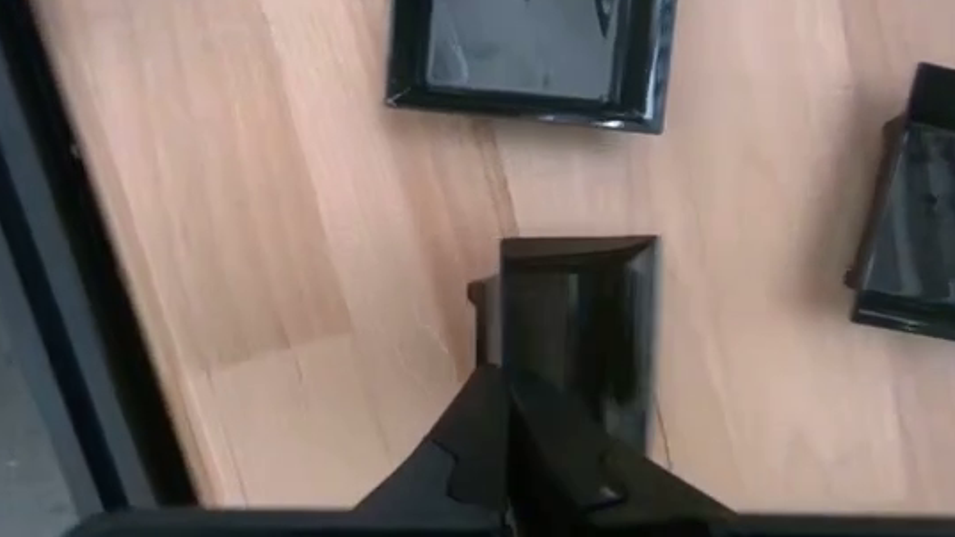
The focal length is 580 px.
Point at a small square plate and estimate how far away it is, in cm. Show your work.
Location: (543, 52)
Edges: (392, 36), (669, 59)
Span in pixels = √((669 − 392)² + (59 − 36)²) = 278 px
True span ≈ 6.4 cm
Depth = focal length × true span / span in pixels = 580 × 6.4 / 278 = 13.4 cm
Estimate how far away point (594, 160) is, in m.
0.145
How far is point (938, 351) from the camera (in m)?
0.159
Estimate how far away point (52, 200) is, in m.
0.133
